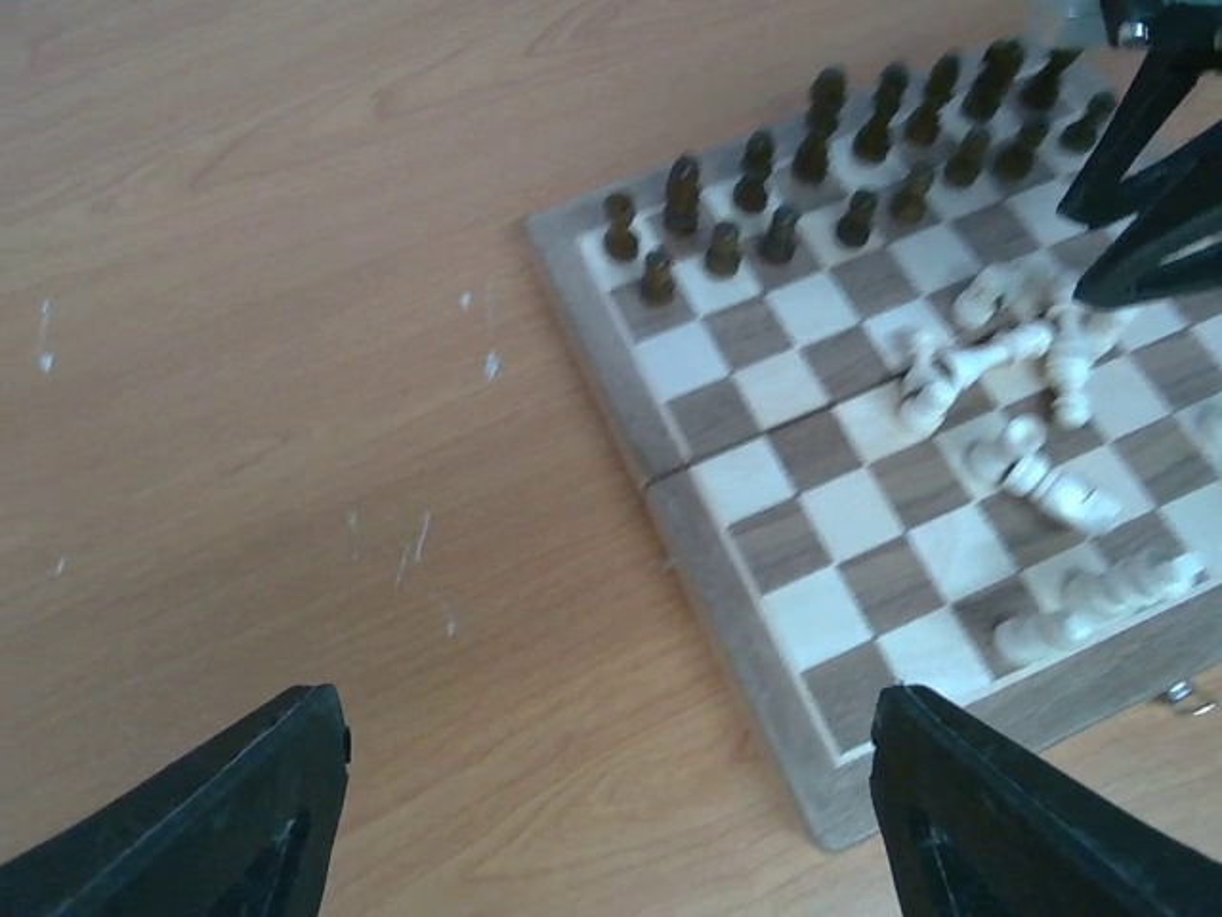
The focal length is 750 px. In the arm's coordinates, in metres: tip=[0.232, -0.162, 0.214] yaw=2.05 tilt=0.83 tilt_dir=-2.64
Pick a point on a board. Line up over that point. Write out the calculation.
Board: pixel (846, 562)
Where the gripper would land: (626, 757)
Error right in the picture: about 0.083 m
Error up in the picture: about 0.067 m
Picture right, in the arm's axes = (cos(yaw), sin(yaw)) = (cos(2.05), sin(2.05)) = (-0.461, 0.887)
Picture up, in the arm's axes = (-sin(yaw), cos(yaw)) = (-0.887, -0.461)
Move = error right * picture right + error up * picture up = 0.083 * (-0.461, 0.887) + 0.067 * (-0.887, -0.461) = (-0.098, 0.043) m
Target = tip + move = (0.232, -0.162) + (-0.098, 0.043) = (0.134, -0.119) m
Distance to move = sqrt((-0.098)^2 + 0.043^2) = 0.107 m
Lined up before moving (within 0.02 m)? 0.107 >= 0.02, so no
